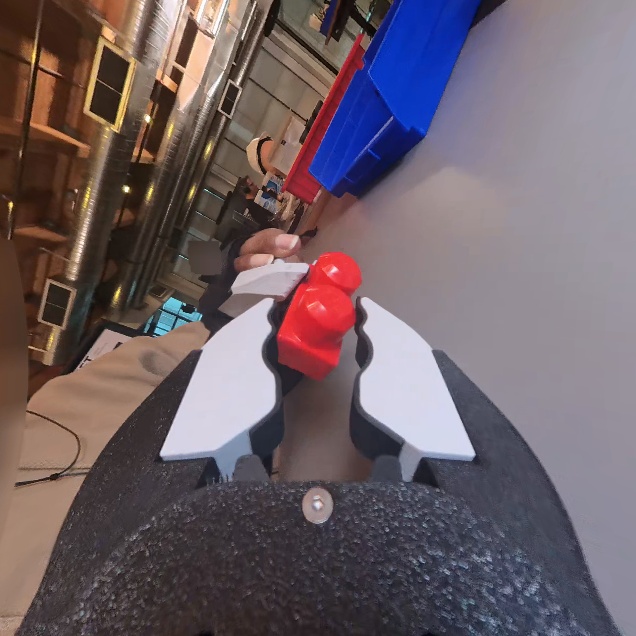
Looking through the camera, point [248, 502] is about 5 centimetres away.
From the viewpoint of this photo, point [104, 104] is 270 centimetres away.
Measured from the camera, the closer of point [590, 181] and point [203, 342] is point [590, 181].
